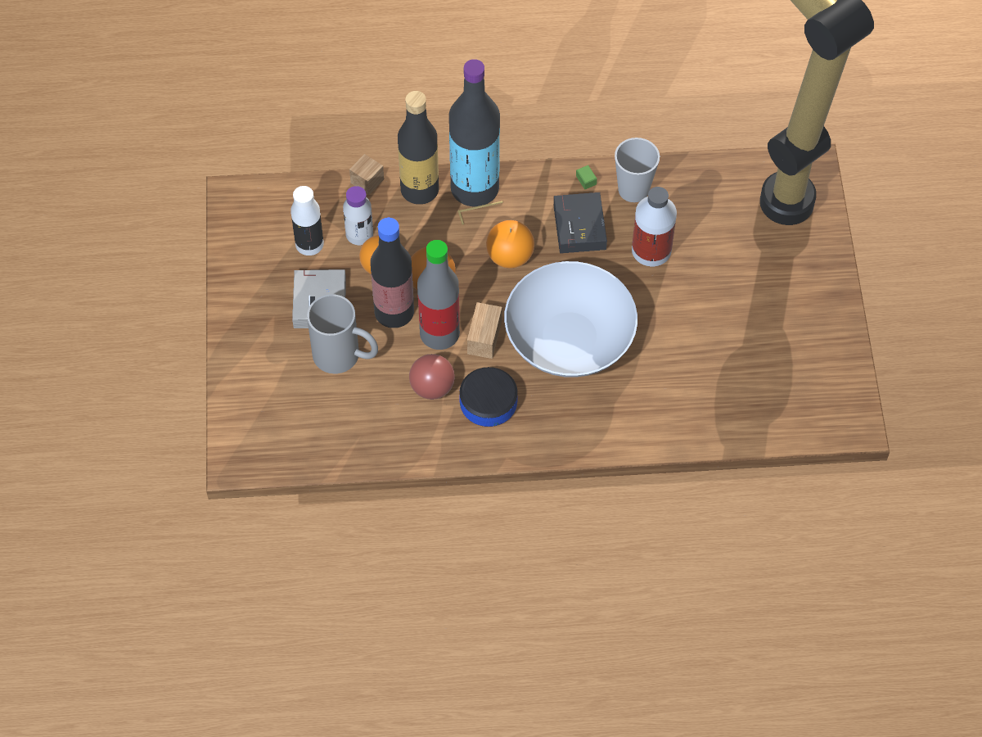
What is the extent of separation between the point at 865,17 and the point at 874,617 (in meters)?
1.260

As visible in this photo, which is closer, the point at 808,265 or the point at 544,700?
the point at 808,265

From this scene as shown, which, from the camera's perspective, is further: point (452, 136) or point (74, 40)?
point (74, 40)

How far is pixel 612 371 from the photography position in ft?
10.548

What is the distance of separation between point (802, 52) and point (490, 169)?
1330 mm

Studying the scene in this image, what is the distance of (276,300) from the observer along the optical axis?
3274 millimetres

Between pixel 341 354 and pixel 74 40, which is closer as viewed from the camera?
pixel 341 354

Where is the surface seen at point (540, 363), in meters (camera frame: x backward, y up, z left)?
(-3.200, 0.008, -0.073)

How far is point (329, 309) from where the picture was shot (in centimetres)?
318.0

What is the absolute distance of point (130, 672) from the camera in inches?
147.16

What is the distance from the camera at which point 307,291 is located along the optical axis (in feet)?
10.665

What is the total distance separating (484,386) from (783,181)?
56.0cm

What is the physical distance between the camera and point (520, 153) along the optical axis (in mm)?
4281

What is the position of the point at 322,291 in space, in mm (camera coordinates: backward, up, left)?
(-3251, 116, 252)

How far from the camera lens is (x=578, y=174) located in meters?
3.374

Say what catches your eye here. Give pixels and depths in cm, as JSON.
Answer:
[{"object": "bowl", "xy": [570, 318], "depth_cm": 325.5}]

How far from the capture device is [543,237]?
3332 mm

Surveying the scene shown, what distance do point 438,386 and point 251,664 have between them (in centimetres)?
84.5
